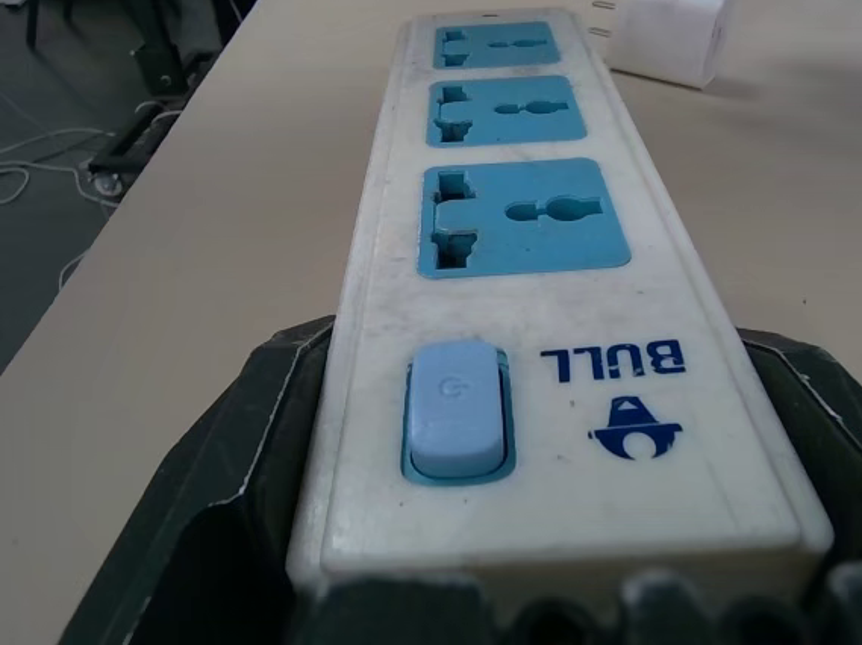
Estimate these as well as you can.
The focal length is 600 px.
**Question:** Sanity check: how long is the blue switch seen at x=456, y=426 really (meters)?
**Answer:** Physically, the blue switch seen at x=456, y=426 is about 0.016 meters in length.

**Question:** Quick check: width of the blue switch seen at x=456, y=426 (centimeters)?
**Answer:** The blue switch seen at x=456, y=426 measures 1.0 centimeters across.

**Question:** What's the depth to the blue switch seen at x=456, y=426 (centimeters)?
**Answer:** Measured from the camera, the blue switch seen at x=456, y=426 is 6.4 centimeters away.

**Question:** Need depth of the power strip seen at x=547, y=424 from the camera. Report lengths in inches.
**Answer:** The camera is separated from the power strip seen at x=547, y=424 by 2.7 inches.

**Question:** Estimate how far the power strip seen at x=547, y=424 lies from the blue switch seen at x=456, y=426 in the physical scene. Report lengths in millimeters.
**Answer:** A string stretched from the blue switch seen at x=456, y=426 to the power strip seen at x=547, y=424 would measure 11 millimeters.

